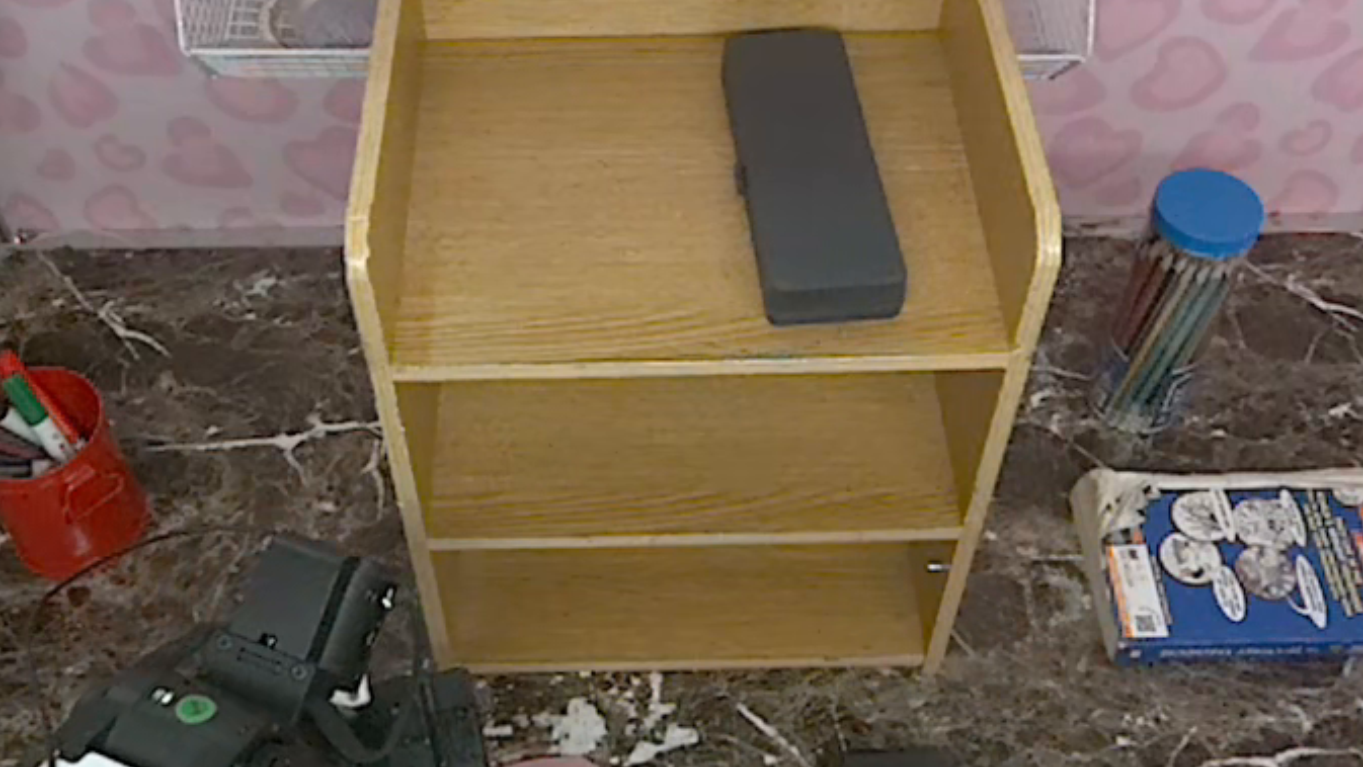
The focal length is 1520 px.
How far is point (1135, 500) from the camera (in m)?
1.024
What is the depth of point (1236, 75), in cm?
116.6
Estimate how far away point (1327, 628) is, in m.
0.974
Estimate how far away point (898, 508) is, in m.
0.855
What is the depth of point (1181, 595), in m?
0.992
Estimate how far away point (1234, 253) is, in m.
0.973
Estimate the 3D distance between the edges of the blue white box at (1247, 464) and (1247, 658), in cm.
14.0
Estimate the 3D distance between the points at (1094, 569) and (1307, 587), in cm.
13.5
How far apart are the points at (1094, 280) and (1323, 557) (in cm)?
29.6
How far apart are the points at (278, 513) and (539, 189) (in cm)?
38.9
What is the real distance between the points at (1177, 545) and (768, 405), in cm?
31.8
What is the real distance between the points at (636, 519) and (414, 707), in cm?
17.5
